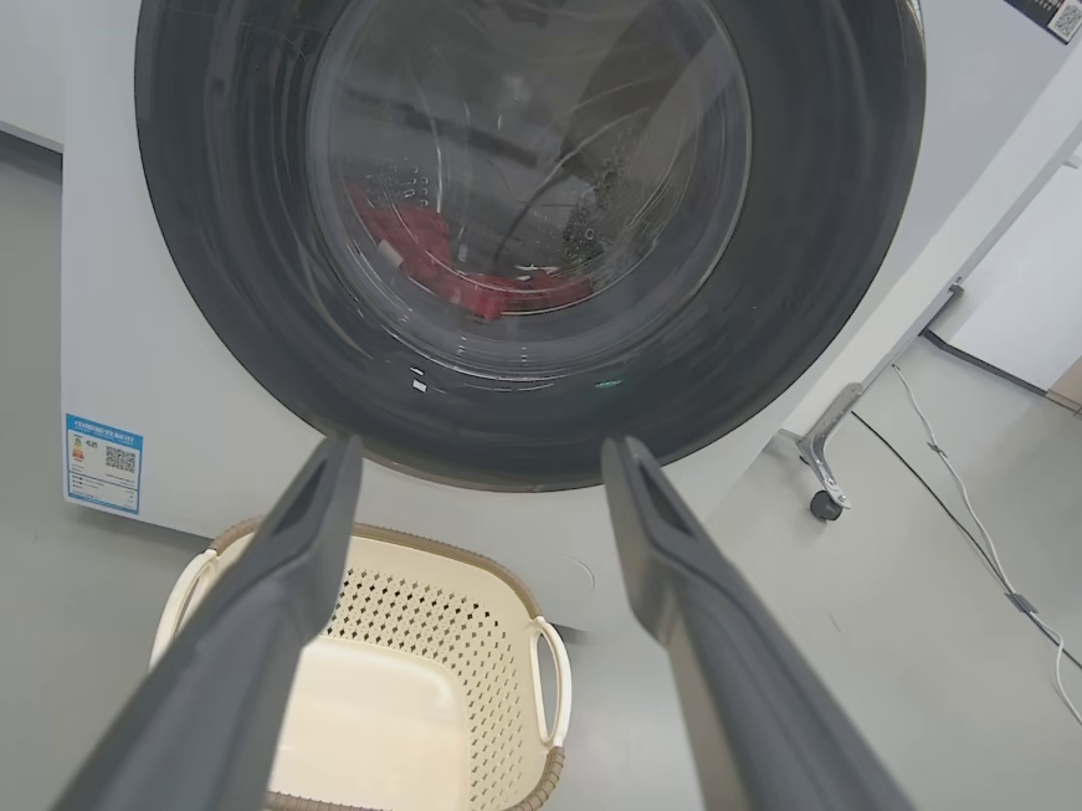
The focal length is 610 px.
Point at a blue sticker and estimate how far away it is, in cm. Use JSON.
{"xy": [103, 448], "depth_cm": 52.0}
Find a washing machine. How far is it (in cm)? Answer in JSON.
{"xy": [512, 169], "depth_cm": 46.2}
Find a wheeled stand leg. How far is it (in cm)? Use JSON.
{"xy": [826, 504], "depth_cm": 117.8}
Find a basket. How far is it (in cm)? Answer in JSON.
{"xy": [419, 734], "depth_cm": 54.1}
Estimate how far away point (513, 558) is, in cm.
60.2
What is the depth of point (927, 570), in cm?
119.3
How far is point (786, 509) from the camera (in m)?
1.174
